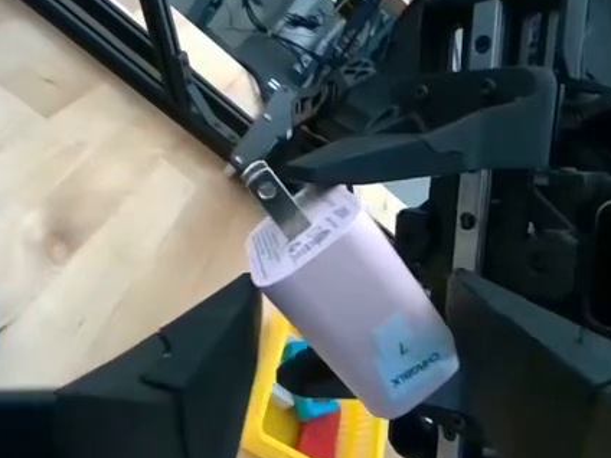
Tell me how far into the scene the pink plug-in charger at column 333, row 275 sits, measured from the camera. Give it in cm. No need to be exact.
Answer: Roughly 11 centimetres
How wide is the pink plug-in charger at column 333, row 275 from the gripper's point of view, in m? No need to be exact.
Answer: Roughly 0.03 metres
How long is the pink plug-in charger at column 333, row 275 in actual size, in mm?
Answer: Roughly 72 millimetres
